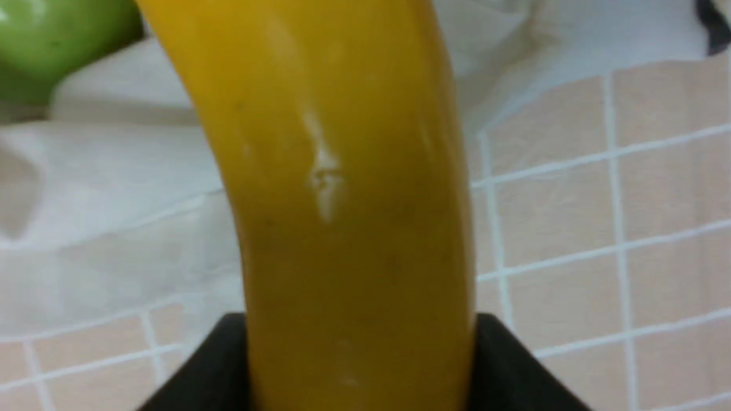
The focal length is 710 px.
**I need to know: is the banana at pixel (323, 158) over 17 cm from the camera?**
No

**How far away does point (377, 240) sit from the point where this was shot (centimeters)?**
It's about 8.4 cm away.

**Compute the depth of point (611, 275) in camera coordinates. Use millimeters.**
Estimated at 287 mm.

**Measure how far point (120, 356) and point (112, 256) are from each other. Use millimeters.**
About 42 mm apart.

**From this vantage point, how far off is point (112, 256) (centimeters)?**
Roughly 26.5 cm from the viewpoint.

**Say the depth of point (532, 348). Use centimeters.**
Looks like 29.4 cm.

